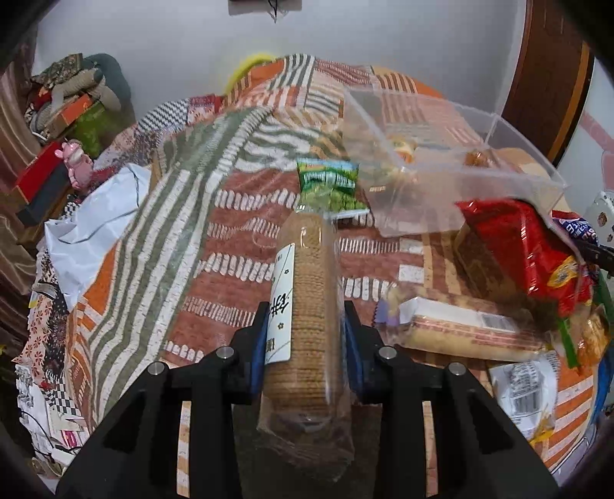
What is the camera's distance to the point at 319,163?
214mm

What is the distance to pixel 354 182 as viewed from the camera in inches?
7.98

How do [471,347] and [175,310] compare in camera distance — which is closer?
[471,347]

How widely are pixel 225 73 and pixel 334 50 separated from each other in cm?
68.9

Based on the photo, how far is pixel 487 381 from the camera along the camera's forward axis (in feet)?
0.331

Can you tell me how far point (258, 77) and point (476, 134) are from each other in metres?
0.615

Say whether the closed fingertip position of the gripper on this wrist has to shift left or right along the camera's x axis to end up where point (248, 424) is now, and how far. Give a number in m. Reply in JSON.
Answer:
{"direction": "left", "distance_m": 0.034}

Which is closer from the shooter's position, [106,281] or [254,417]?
[254,417]

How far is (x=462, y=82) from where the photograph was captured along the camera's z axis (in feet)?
4.076

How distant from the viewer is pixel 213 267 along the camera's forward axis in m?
0.174

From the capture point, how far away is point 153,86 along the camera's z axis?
984mm

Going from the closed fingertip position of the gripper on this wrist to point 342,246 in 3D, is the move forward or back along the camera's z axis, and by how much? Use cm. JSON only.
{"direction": "forward", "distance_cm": 4.9}

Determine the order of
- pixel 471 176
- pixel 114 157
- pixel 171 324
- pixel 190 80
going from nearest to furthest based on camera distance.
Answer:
pixel 471 176
pixel 171 324
pixel 114 157
pixel 190 80

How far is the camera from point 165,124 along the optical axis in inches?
26.58

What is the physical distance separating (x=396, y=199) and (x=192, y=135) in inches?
11.80

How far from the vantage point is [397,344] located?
4.72 inches

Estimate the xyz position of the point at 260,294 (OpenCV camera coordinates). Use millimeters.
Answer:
(-32, 31, 155)

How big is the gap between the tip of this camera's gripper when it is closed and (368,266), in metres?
0.061

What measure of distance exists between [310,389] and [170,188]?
239 mm

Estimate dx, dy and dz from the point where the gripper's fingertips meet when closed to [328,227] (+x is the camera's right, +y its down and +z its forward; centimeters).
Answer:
(1.3, -4.7, 1.0)

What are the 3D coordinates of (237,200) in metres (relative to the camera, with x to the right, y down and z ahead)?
(-0.066, -0.045, 0.209)

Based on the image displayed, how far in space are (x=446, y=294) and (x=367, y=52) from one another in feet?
5.372

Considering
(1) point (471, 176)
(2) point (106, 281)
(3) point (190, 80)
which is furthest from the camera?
(3) point (190, 80)

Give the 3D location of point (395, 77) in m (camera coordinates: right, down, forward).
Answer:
(0.278, -0.541, 0.564)

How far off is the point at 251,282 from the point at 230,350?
0.278ft

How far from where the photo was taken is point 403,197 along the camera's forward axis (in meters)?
0.145

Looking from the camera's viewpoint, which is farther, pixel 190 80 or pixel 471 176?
pixel 190 80
